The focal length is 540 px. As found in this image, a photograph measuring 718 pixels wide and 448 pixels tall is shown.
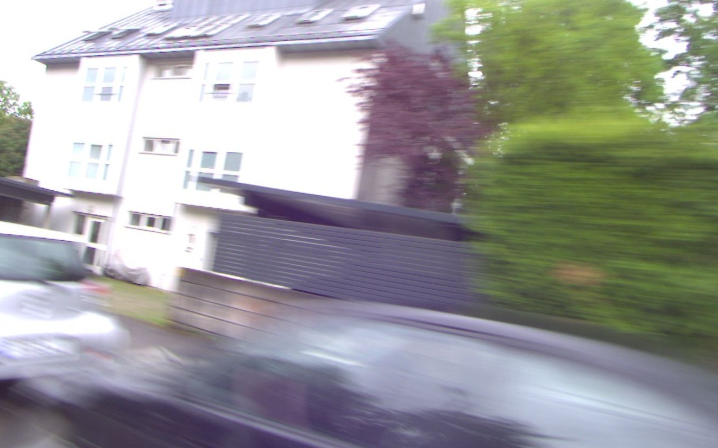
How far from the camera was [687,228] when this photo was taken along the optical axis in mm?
5174

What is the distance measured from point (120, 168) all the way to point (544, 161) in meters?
17.7

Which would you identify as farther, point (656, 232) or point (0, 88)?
point (0, 88)

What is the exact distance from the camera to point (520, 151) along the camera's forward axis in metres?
6.19

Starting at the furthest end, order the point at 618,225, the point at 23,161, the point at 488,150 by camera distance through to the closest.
the point at 23,161
the point at 488,150
the point at 618,225

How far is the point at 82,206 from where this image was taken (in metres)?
21.1

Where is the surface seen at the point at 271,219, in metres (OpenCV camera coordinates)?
(-1.42, -0.05, 8.61)

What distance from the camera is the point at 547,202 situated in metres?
5.90

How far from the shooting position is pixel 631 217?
5484 mm

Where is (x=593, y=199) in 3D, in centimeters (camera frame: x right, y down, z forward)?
(242, -24, 565)

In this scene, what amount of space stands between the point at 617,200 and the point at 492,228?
4.24 ft

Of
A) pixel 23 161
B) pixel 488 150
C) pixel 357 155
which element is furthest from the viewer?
pixel 23 161

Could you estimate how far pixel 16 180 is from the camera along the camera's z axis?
2244cm

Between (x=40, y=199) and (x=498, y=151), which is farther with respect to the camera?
(x=40, y=199)

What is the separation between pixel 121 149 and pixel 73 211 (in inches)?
148

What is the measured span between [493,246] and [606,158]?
1.45 meters

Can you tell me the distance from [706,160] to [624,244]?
1040 mm

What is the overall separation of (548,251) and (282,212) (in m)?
5.32

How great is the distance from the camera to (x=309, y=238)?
8092 millimetres

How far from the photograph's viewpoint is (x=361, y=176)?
1611 centimetres

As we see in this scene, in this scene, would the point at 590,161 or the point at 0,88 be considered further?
the point at 0,88

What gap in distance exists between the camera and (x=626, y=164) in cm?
556

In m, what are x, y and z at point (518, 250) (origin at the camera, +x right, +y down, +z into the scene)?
(1.77, 0.29, 5.98)
